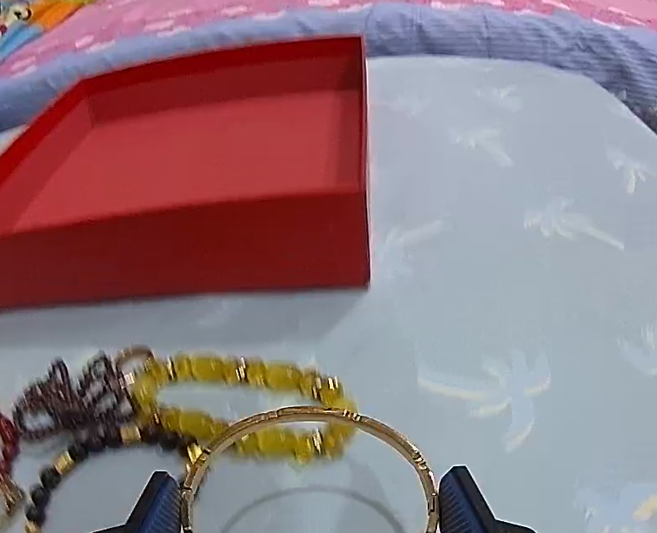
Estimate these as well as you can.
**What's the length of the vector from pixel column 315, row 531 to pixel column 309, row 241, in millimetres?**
About 116 mm apart.

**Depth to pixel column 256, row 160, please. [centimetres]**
Roughly 32.8 cm.

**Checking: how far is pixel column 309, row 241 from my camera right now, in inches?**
Pixel column 309, row 241 sits about 8.6 in away.

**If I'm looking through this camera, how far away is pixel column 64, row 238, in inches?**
8.5 in from the camera.

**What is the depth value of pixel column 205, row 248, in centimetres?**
22.1 cm or so.

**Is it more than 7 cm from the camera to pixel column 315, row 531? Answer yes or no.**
yes

